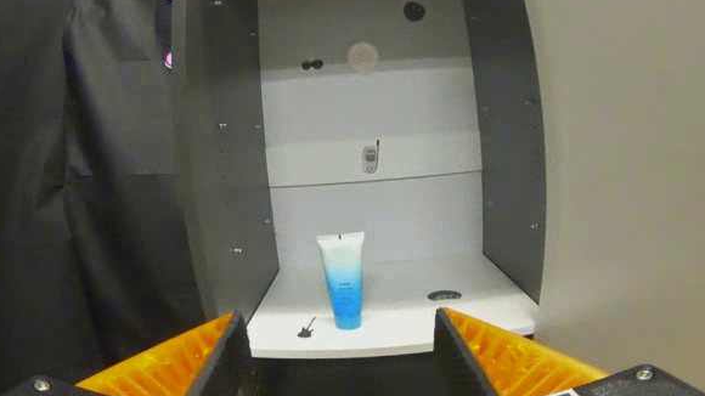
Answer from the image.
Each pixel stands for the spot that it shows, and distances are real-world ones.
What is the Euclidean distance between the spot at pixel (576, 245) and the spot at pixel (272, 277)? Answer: 17.0 inches.
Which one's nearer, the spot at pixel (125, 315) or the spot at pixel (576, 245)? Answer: The spot at pixel (576, 245).
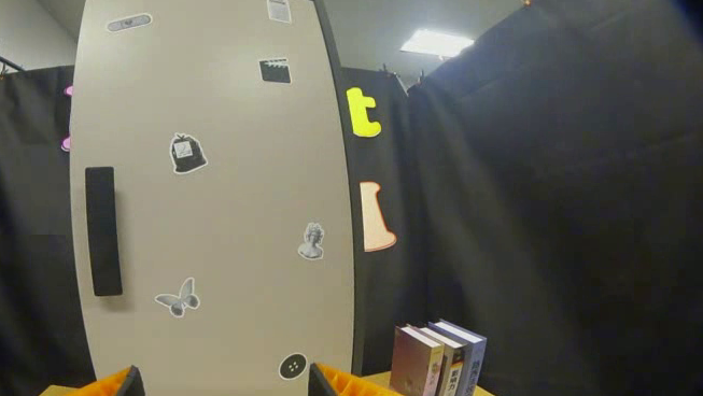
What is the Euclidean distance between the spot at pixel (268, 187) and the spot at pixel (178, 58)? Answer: 7.7 inches.
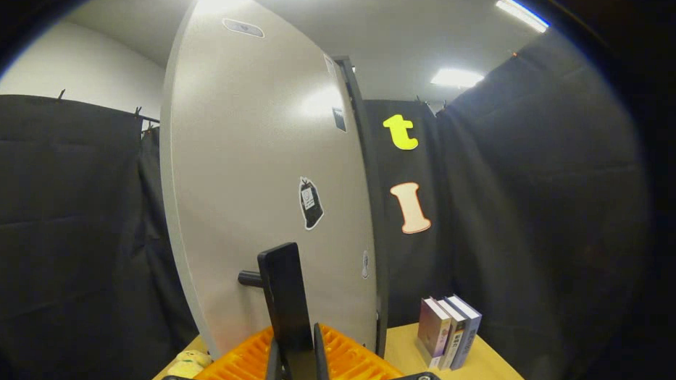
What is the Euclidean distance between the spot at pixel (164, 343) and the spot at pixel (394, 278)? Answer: 51.3 inches.
